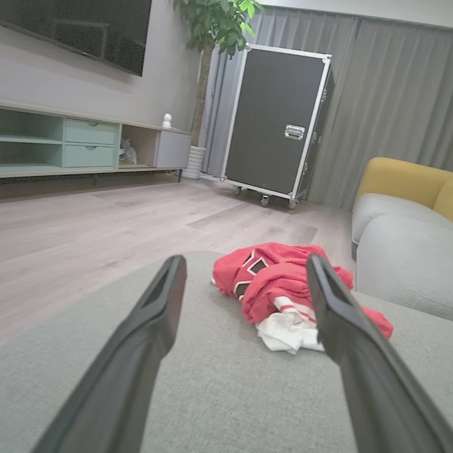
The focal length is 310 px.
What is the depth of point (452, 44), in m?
3.014
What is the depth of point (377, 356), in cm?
6.5
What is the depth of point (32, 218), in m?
1.456
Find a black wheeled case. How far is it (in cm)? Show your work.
Position in the image: (279, 123)
Endpoints: (231, 119), (313, 133)
Size in the image = √((313 - 231)² + (133 - 119)²) = 83 px
True size ≈ 72.3 cm
Distance = focal length · true size / size in the image = 310 · 72.3 / 83 = 270.0 cm
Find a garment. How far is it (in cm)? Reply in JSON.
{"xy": [282, 286], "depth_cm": 32.6}
